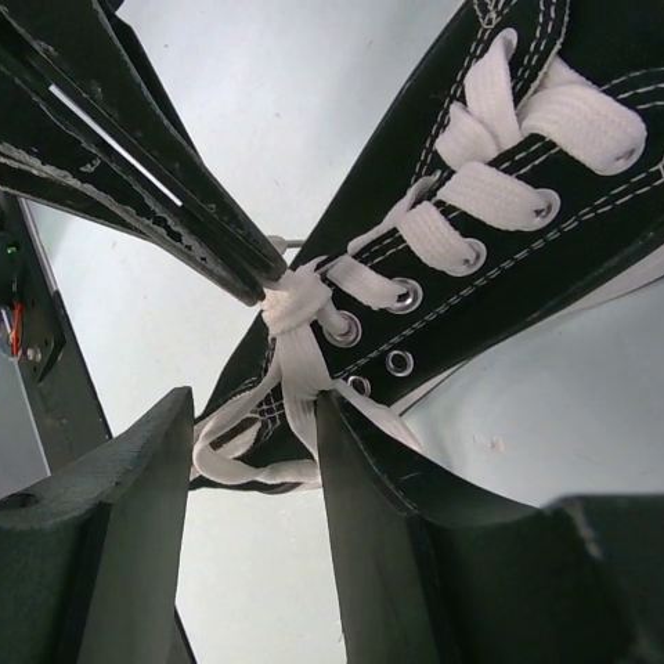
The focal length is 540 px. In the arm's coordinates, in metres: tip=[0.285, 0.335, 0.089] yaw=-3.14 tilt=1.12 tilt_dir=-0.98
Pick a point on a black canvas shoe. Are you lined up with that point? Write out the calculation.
Black canvas shoe: pixel (533, 148)
Spot straight below the gripper: (270, 394)
Error right in the picture ≈ 0.069 m
Error up in the picture ≈ 0.055 m
Picture right, in the arm's axes = (cos(yaw), sin(yaw)) = (cos(-3.14), sin(-3.14)) = (-1.000, -0.002)
Picture up, in the arm's axes = (-sin(yaw), cos(yaw)) = (0.002, -1.000)
Move = error right · picture right + error up · picture up = 0.069 · (-1.000, -0.002) + 0.055 · (0.002, -1.000) = (-0.069, -0.055) m
Target = tip + move = (0.285, 0.335) + (-0.069, -0.055) = (0.216, 0.280) m
Length of the move = √((-0.069)² + (-0.055)²) = 0.088 m
Lined up (within 0.02 m)? 0.088 ≥ 0.02, so no
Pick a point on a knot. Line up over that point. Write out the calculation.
Knot: pixel (289, 307)
Spot straight below the gripper: (270, 394)
Error right in the picture ≈ 0.021 m
Error up in the picture ≈ 0.025 m
Picture right, in the arm's axes = (cos(yaw), sin(yaw)) = (cos(-3.14), sin(-3.14)) = (-1.000, -0.002)
Picture up, in the arm's axes = (-sin(yaw), cos(yaw)) = (0.002, -1.000)
Move = error right · picture right + error up · picture up = 0.021 · (-1.000, -0.002) + 0.025 · (0.002, -1.000) = (-0.021, -0.025) m
Target = tip + move = (0.285, 0.335) + (-0.021, -0.025) = (0.264, 0.310) m
Length of the move = √((-0.021)² + (-0.025)²) = 0.033 m
Lined up before the move (within 0.02 m)? 0.033 ≥ 0.02, so no
